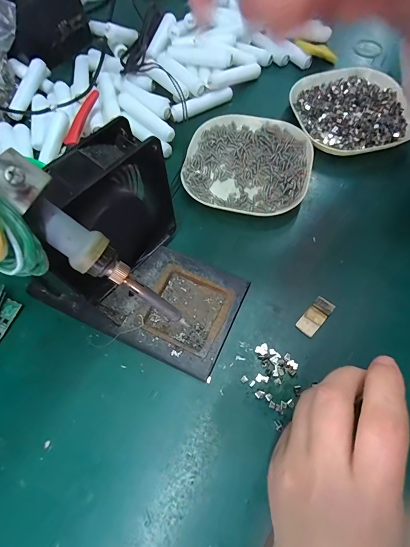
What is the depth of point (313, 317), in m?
0.287
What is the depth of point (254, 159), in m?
0.349
